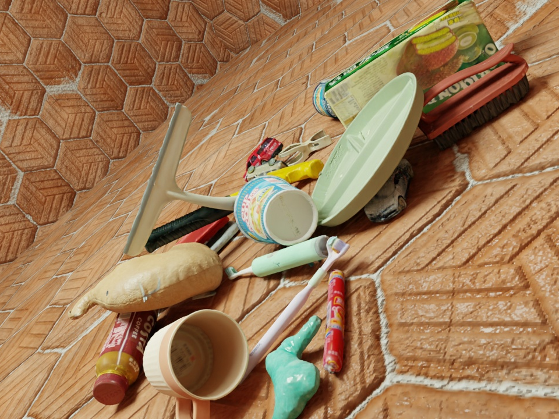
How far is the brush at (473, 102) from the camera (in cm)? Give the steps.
Opposite edges: (420, 129), (526, 61)
Physical span across the view ≈ 15.6 cm
Span in pixels = √((526 - 420)² + (129 - 61)²) = 126 px
Focal length ≈ 530 px
Distance = focal length × physical span / span in pixels = 530 × 15.6 / 126 = 65.6 cm
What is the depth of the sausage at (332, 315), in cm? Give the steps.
Opposite edges: (339, 270), (332, 373)
Physical span across the view ≈ 10.2 cm
Span in pixels = √((339 - 332)² + (373 - 270)²) = 103 px
Distance = focal length × physical span / span in pixels = 530 × 10.2 / 103 = 52.5 cm
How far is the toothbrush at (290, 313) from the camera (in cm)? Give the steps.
Opposite edges: (347, 243), (242, 378)
Physical span across the view ≈ 18.2 cm
Span in pixels = √((347 - 242)² + (378 - 243)²) = 171 px
Distance = focal length × physical span / span in pixels = 530 × 18.2 / 171 = 56.4 cm
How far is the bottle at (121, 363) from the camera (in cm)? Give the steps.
Opposite edges: (136, 311), (106, 405)
Physical span across the view ≈ 13.6 cm
Span in pixels = √((136 - 106)² + (405 - 311)²) = 99 px
Distance = focal length × physical span / span in pixels = 530 × 13.6 / 99 = 72.8 cm
